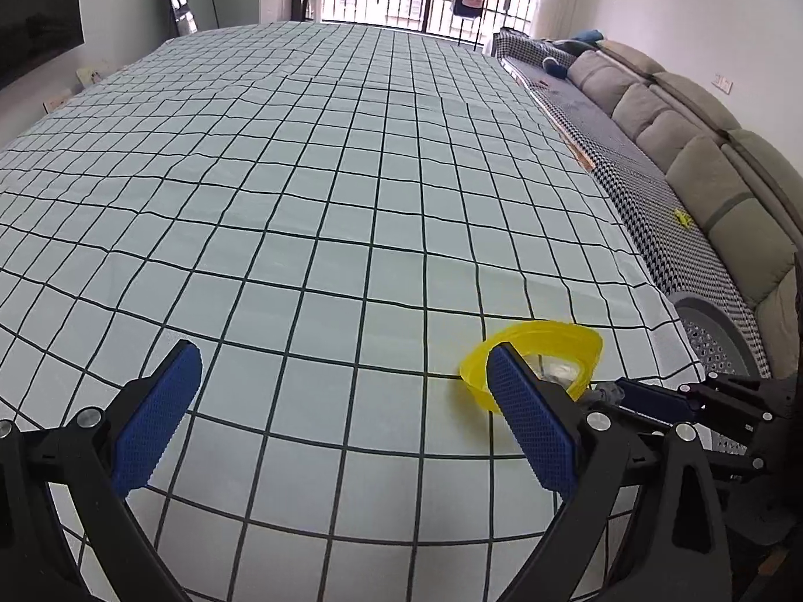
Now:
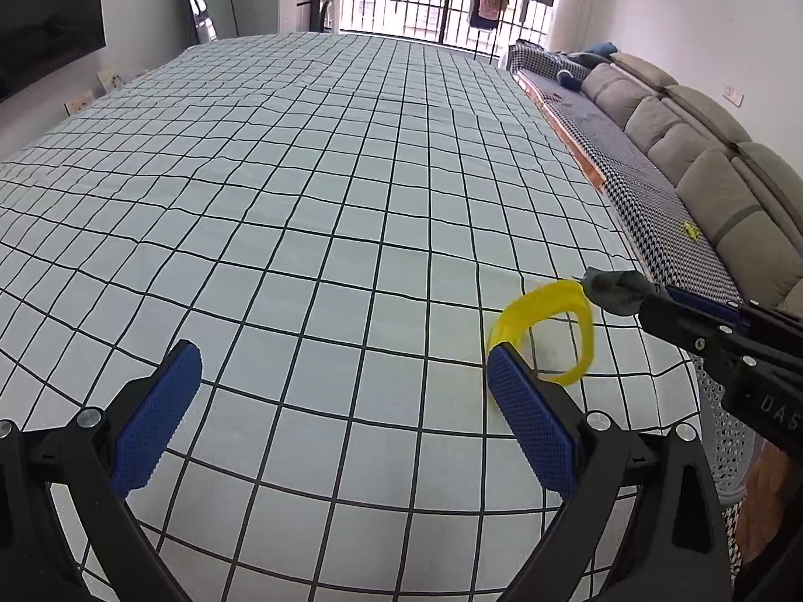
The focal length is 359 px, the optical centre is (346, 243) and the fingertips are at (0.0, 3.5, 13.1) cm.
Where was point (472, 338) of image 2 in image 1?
[473, 349]
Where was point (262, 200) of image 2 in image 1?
[240, 200]
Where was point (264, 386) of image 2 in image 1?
[248, 415]
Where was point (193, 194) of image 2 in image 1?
[166, 196]
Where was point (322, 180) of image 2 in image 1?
[304, 176]
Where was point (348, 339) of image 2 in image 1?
[339, 357]
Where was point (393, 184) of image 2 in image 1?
[382, 178]
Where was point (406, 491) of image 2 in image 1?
[410, 518]
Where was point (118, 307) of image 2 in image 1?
[88, 324]
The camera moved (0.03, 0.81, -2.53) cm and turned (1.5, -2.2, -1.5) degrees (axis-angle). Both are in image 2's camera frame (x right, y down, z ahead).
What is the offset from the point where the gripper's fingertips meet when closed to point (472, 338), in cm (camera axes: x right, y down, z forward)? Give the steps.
Same point in image 1: (473, 349)
Lens distortion: small
Without the rotation = (473, 349) rotated by (-1.5, 2.2, 1.5) degrees = (487, 364)
Parallax in y = 364 − 338 = 26 px
Pixels from centre = 364 − 243 = 121 px
Depth = (focal length × move down − pixels from centre × move ahead) ÷ parallax = (359 × 0.81 − 121 × (-2.53)) ÷ 26 = (290.79 − (-306.13)) ÷ 26 = 596.92 ÷ 26 = 23.0 cm
Right of the camera ≈ 8.7 cm
Down from the camera ≈ 6.6 cm
From the fingertips = (right, down, depth) − fingertips = (8.7, 6.6, 23.0) − (0.0, 3.5, 13.1) = (8.7, 3.1, 9.9) cm
Between the fingers? no
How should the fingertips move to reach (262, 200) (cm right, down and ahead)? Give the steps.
Same point in image 1: (240, 200)
Lens distortion: small
Without the rotation = (240, 200) rotated by (-1.5, 2.2, 1.5) degrees = (256, 207)
Parallax in y = 207 − 200 = 7 px, too small to triangulate
Estimated depth ≈ 31.4 cm
Right of the camera ≈ -7.5 cm
Down from the camera ≈ -3.8 cm
From the fingertips = (right, down, depth) − fingertips = (-7.5, -3.8, 31.4) − (0.0, 3.5, 13.1) = (-7.5, -7.3, 18.3) cm
Between the fingers? no
